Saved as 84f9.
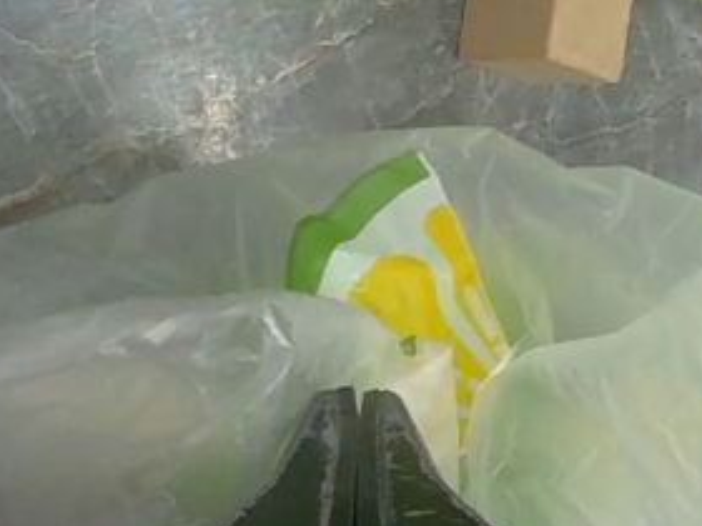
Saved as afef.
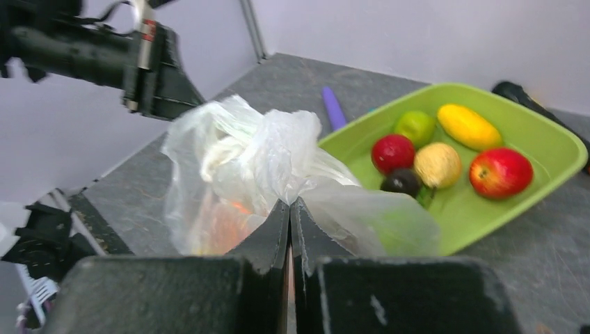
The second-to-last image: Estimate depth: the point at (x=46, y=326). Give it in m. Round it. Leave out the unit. 0.17
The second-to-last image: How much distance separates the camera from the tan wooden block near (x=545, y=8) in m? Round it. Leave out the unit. 0.26
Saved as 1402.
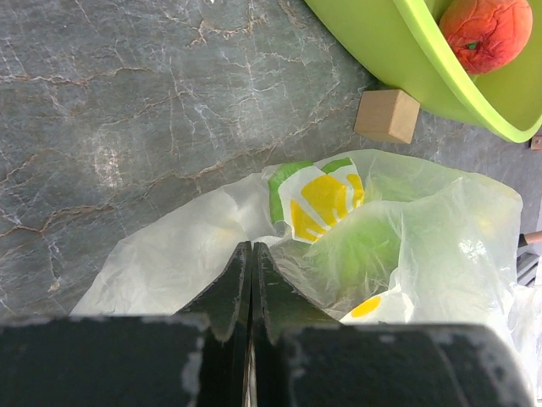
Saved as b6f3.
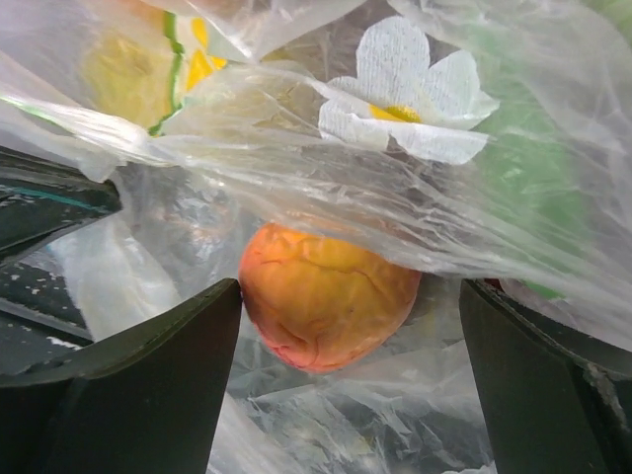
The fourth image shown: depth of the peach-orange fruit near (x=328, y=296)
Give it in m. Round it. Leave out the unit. 0.13
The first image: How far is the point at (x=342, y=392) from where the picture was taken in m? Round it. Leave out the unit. 0.16
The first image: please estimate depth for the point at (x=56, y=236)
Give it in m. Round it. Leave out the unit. 0.20
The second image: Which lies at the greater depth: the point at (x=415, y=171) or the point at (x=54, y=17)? point at (x=415, y=171)
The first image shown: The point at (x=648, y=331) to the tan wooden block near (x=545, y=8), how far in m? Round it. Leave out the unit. 0.11
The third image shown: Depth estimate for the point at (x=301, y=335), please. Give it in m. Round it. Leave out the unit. 0.03
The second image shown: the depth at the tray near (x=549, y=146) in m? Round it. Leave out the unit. 0.46
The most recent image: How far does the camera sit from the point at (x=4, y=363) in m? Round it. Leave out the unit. 0.27
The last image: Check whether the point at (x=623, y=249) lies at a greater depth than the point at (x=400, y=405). no
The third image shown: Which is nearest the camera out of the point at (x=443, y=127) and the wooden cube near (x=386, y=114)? wooden cube near (x=386, y=114)
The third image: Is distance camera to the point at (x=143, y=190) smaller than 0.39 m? yes
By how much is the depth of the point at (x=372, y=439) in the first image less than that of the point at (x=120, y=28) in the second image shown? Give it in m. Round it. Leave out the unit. 0.59
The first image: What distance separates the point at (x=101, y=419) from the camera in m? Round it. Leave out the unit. 0.16
